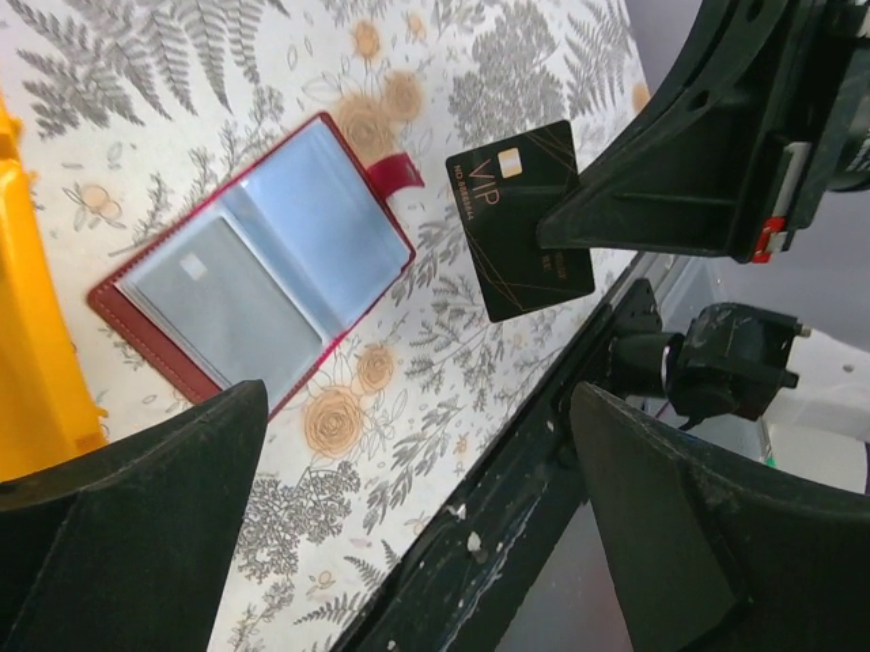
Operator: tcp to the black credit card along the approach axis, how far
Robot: Approx. 11.2cm.
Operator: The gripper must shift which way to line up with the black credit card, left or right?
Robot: right
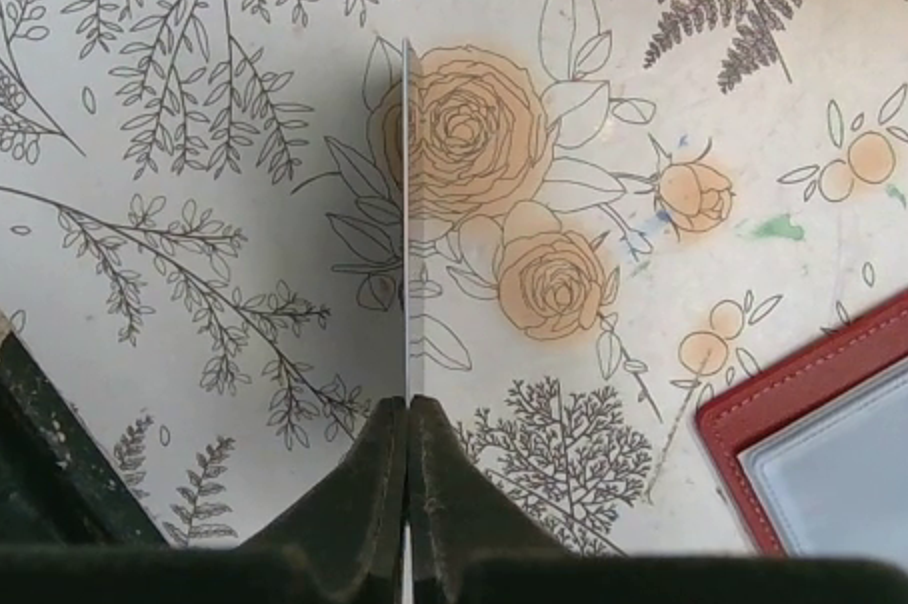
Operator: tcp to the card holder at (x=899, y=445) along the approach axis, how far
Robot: Approx. 1.9cm.
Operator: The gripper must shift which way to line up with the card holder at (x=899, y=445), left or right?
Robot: right
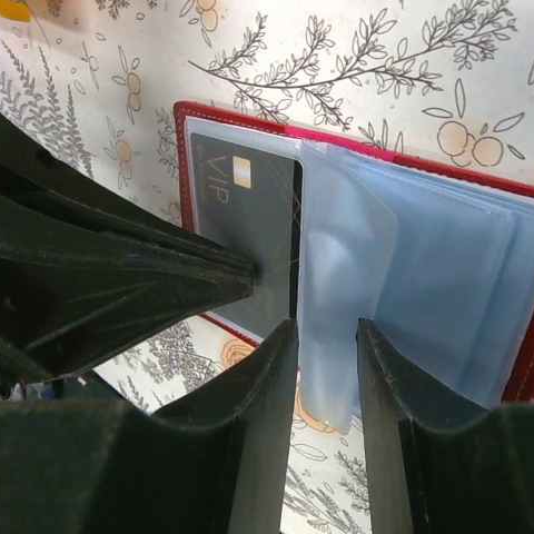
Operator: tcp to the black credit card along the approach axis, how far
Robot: Approx. 5.4cm.
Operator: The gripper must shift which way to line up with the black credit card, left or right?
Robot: left
